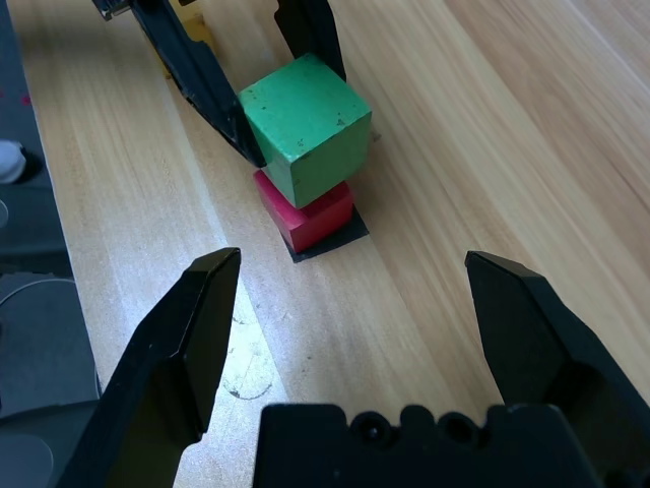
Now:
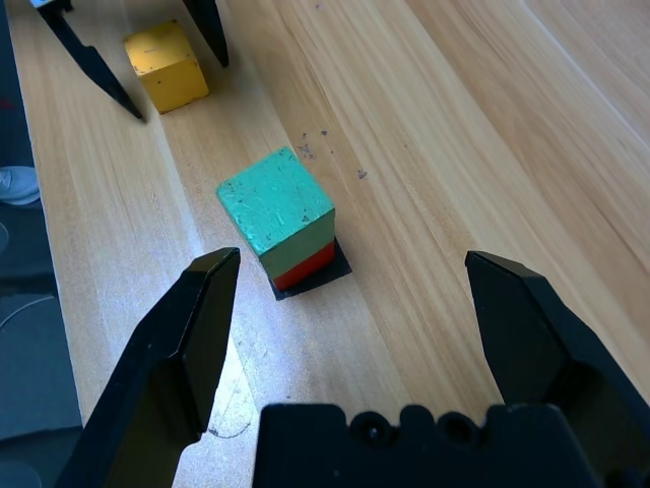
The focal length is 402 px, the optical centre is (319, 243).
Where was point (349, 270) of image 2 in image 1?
[366, 232]
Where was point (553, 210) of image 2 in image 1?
[569, 170]
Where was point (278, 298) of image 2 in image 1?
[296, 260]
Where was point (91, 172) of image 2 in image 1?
[98, 138]
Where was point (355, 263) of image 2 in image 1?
[372, 224]
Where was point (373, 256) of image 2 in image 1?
[389, 218]
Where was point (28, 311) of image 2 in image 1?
[27, 298]
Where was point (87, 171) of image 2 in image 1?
[94, 137]
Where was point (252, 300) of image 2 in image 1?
[269, 263]
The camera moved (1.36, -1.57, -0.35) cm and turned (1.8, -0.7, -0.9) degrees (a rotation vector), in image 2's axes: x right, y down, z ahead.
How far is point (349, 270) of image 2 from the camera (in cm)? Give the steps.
Match in image 1: (366, 232)
Lens distortion: small
Corrected for the turn = (366, 232) rotated by (-1.8, 0.7, 0.9) degrees = (371, 245)
Parallax in y = 245 - 270 = -25 px
Pixels from centre = 245 - 243 = 2 px
Depth = (focal length × move down - pixels from centre × move ahead) / parallax = (402 × (-1.57) - 2 × (-0.35)) / (-25) = (-631.14 - (-0.7)) / (-25) = -630.44 / (-25) = 25.2 cm
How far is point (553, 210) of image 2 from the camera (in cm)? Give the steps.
Match in image 1: (569, 170)
Lens distortion: small
Corrected for the turn = (569, 170) rotated by (-1.8, 0.7, 0.9) degrees = (576, 186)
Parallax in y = 186 - 210 = -24 px
Pixels from centre = 186 - 243 = -57 px
Depth = (focal length × move down - pixels from centre × move ahead) / parallax = (402 × (-1.57) - (-57) × (-0.35)) / (-24) = (-631.14 - 19.95) / (-24) = -651.09 / (-24) = 27.1 cm
